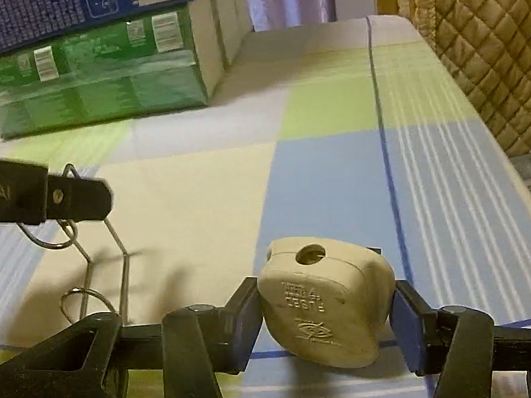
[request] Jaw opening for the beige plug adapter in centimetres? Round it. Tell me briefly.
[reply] Roughly 4 cm.
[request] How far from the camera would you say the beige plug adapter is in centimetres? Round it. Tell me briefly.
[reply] Approximately 12 cm.
